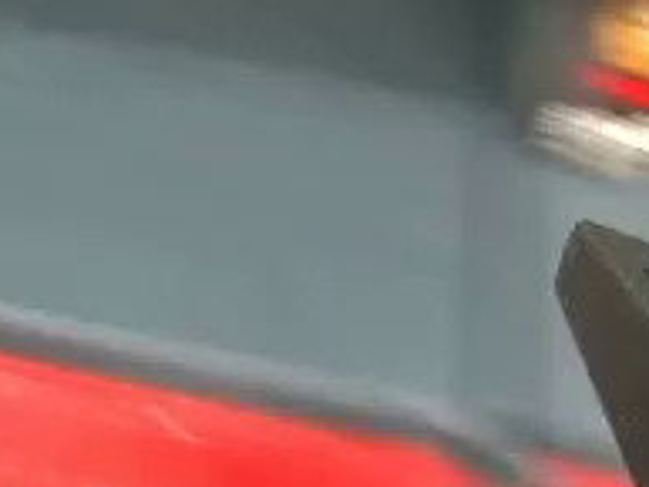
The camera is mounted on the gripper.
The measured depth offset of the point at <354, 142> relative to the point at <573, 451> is 0.066 meters.
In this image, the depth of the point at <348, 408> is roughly 0.261 meters.
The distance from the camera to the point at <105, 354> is 0.257 meters.
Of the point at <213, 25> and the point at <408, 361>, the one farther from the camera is the point at <213, 25>.
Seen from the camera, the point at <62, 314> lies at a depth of 0.260 meters.
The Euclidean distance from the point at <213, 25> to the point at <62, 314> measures 0.143 meters.
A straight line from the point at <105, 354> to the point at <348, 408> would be 0.057 meters long.
